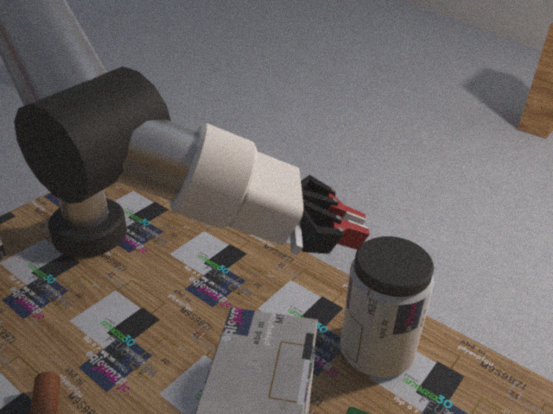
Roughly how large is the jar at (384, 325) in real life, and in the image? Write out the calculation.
True span ≈ 14.9 cm
Endpoints: (377, 376), (397, 237)
Apparent span = √((397 − 377)² + (376 − 237)²) = 140 px
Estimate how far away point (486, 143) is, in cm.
242.9
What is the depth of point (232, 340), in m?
0.382
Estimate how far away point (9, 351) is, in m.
0.608
